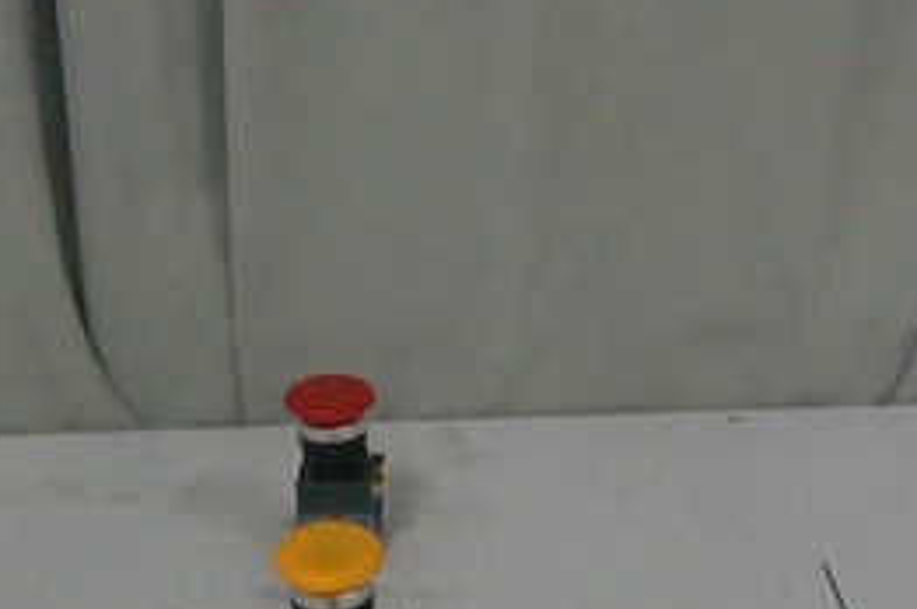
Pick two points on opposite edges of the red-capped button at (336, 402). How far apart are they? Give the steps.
Actual size ≈ 3.6 cm
Endpoints: (285, 402), (372, 402)
Apparent size = 372 - 285 = 87 px
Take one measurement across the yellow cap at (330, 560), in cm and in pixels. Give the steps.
Actual size ≈ 3.5 cm
Endpoints: (278, 560), (383, 560)
Apparent size = 383 - 278 = 105 px
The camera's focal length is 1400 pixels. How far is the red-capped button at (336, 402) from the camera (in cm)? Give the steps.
Depth = focal length * actual size / apparent size = 1400 * 3.6 / 87 = 57.9 cm
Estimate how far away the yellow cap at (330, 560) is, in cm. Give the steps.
Depth = focal length * actual size / apparent size = 1400 * 3.5 / 105 = 46.7 cm
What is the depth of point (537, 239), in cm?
64.8
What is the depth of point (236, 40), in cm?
57.9
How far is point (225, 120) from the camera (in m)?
0.61
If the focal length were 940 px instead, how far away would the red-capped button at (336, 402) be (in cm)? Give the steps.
Depth = focal length * actual size / apparent size = 940 * 3.6 / 87 = 38.9 cm
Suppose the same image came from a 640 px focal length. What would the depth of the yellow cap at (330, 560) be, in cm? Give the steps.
Depth = focal length * actual size / apparent size = 640 * 3.5 / 105 = 21.3 cm
